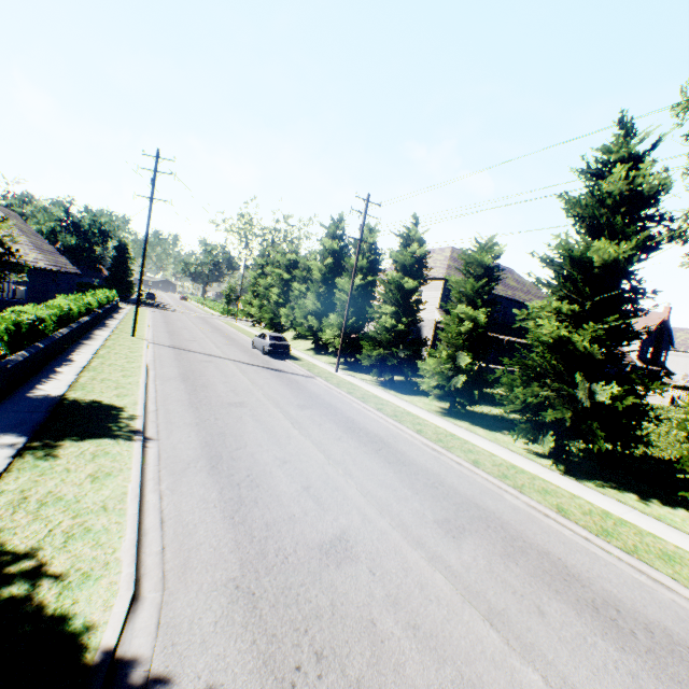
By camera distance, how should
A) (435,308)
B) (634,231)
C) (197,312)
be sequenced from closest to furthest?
(634,231)
(435,308)
(197,312)

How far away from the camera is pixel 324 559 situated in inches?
219

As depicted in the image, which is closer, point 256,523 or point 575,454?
point 256,523

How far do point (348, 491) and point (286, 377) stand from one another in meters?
12.0

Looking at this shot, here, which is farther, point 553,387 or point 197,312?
point 197,312

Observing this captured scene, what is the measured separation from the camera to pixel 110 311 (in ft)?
114

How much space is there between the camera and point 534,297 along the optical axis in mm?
36156

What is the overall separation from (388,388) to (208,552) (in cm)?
1701

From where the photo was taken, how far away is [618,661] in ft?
15.2

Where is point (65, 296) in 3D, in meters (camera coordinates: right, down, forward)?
(-17.88, -3.07, 22.05)

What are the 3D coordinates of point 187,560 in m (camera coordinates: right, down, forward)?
(-2.29, 3.16, 5.04)

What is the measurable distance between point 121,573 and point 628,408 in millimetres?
14805

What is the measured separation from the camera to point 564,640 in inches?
190

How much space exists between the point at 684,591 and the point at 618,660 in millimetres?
3044

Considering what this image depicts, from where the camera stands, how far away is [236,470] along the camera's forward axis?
7.87 metres

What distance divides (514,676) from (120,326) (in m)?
29.6

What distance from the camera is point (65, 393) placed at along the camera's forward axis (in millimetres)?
10430

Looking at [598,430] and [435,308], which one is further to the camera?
[435,308]

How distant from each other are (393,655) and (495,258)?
54.0 feet

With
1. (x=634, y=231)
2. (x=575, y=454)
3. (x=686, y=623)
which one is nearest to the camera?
(x=686, y=623)

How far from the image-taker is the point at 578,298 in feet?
39.8

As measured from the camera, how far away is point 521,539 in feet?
23.6

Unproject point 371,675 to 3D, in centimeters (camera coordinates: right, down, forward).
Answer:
(31, 370, 385)
